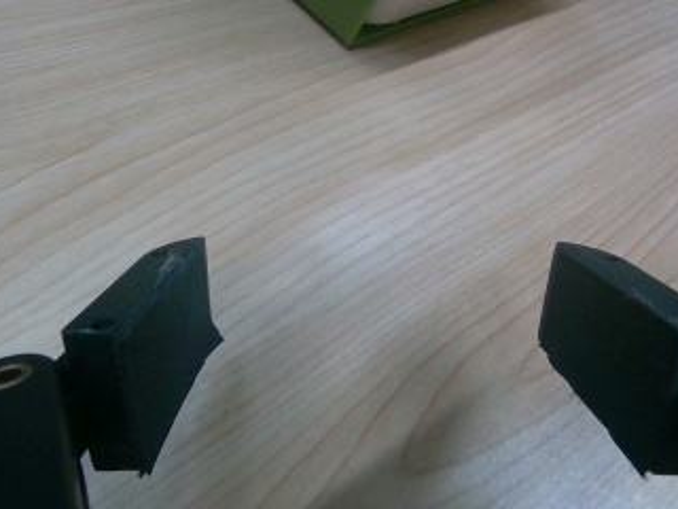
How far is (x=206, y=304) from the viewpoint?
0.337ft

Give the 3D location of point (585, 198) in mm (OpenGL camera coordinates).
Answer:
(85, 19, -159)

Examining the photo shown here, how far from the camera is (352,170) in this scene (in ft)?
0.50

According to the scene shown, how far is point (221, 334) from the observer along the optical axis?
0.382ft

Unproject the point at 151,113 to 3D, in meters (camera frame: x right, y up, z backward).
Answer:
(-0.065, 0.049, -0.158)

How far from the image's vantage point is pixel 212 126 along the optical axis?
157mm

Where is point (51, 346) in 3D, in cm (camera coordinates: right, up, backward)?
(-7.0, -2.2, -11.1)

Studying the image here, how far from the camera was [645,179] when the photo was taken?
0.549 ft

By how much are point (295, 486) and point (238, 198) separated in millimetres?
83

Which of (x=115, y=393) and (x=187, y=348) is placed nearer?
(x=115, y=393)

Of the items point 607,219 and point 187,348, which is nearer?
point 187,348

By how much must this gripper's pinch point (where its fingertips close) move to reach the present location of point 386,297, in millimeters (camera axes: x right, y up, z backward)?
(5, -5, -15)

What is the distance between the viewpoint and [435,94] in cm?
18.0

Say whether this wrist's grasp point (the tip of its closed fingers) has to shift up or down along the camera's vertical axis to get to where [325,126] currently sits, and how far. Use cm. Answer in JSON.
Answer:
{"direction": "up", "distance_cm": 5.3}

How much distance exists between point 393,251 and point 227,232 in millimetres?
49

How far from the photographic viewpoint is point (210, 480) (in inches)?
3.93

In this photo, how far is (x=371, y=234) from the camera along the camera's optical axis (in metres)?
0.14

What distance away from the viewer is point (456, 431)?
112 mm

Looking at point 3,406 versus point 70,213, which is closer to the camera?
point 3,406

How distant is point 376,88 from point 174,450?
0.466 feet

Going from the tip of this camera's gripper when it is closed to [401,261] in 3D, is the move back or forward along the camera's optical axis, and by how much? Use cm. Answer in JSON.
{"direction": "forward", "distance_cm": 2.2}

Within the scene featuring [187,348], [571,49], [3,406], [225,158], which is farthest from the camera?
[571,49]

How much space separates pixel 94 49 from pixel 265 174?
3.56 inches

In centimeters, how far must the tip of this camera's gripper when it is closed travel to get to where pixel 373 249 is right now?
2.6

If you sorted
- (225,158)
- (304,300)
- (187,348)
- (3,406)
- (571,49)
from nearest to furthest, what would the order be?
(3,406) → (187,348) → (304,300) → (225,158) → (571,49)

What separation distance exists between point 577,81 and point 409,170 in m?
0.10

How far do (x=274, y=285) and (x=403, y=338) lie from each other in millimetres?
38
